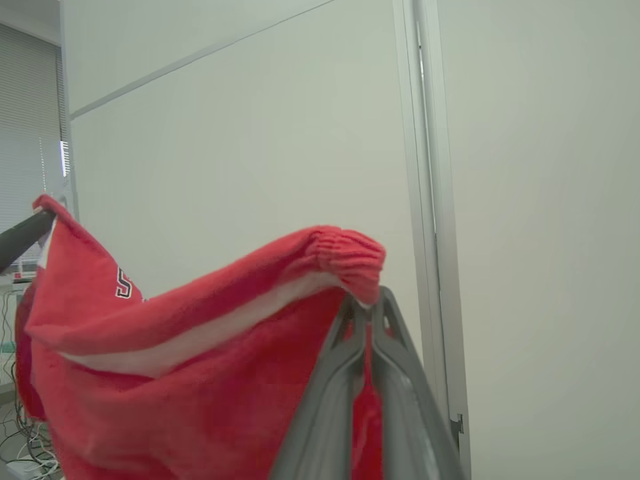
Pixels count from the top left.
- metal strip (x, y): x=426, y=134
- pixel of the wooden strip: Not found
